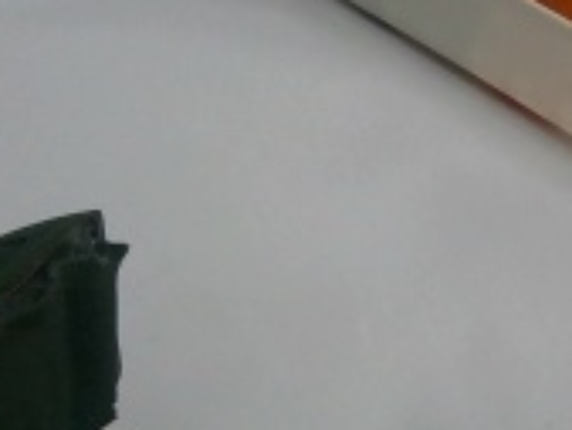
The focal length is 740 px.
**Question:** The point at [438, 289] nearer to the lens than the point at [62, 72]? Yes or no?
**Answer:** Yes.

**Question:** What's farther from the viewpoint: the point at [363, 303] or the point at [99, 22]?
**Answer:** The point at [99, 22].

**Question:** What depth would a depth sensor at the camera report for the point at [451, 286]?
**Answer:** About 24 centimetres.

